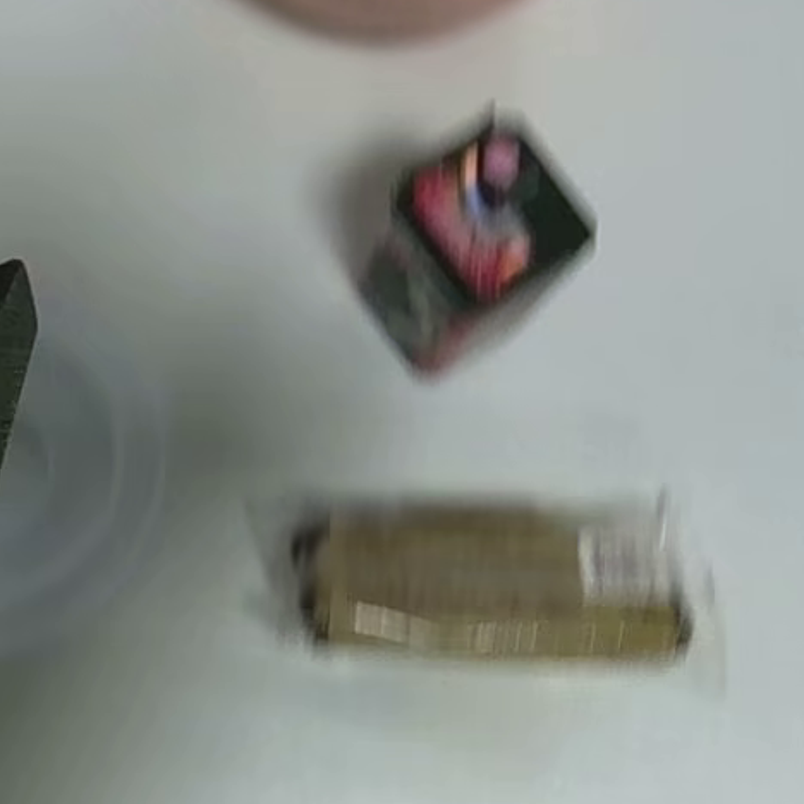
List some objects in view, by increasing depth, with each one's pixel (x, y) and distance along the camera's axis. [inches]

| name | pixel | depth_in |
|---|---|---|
| small black box | [480, 229] | 11.2 |
| wrapped snack bar | [487, 579] | 12.0 |

